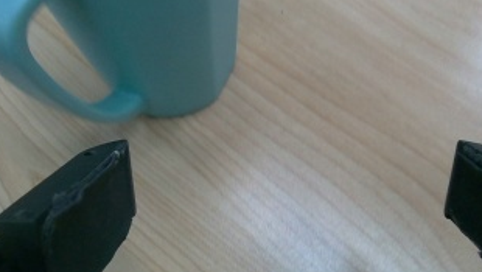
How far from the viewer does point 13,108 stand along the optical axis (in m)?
0.190

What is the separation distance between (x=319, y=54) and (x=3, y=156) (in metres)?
0.177

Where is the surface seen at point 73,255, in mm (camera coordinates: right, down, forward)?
(-31, 22, 64)

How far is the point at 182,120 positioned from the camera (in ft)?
0.588

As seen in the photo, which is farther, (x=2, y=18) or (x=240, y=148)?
(x=240, y=148)

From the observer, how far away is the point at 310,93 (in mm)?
185

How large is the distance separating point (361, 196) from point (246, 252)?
58 millimetres

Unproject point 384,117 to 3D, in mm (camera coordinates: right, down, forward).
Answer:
(76, -10, 174)

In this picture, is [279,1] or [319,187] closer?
[319,187]

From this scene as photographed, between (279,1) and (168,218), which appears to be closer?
(168,218)

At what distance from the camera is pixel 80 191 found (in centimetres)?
6.7

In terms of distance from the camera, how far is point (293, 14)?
221 millimetres

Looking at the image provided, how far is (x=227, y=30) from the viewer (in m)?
0.164

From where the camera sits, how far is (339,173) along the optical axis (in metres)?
0.158

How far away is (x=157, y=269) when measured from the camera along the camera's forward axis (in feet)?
0.458

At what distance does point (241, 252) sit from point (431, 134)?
0.368 feet

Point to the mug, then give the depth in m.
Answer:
[156,24], 0.125 m

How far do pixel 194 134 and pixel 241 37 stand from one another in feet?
0.246
